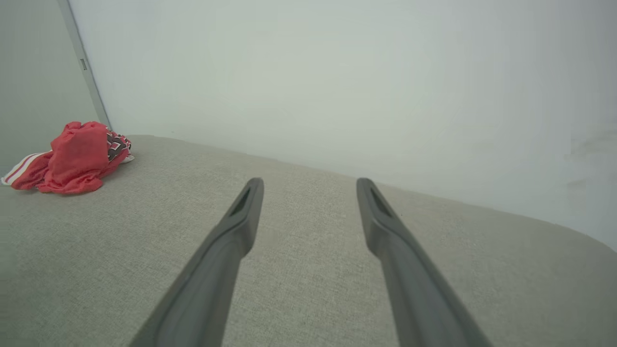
What is the direct line distance between the surface at x=241, y=38 and the surface at x=294, y=124? (in inches) Round it. Use a full sentence. The real-world distance between the surface at x=241, y=38 and the surface at x=294, y=124 is approximately 10 inches.
What is the direct line distance between the surface at x=53, y=41 and the surface at x=57, y=97? (in inches) Round it. Use a full sentence. The real-world distance between the surface at x=53, y=41 and the surface at x=57, y=97 is approximately 7 inches.
What is the direct line distance between the surface at x=348, y=192 and the surface at x=556, y=313? (in inches) Round it. Use a full sentence. The real-world distance between the surface at x=348, y=192 and the surface at x=556, y=313 is approximately 12 inches.
Please tell me the depth of the surface at x=241, y=38 as seen from the camera. (in inches) Round it. Use a full sentence. The camera is separated from the surface at x=241, y=38 by 23 inches.
Distance of the surface at x=348, y=192 from the lens? (in inches) Round it. Use a full sentence. From the lens, the surface at x=348, y=192 is about 16 inches away.
Is the surface at x=53, y=41 less than 60 inches from the camera? yes
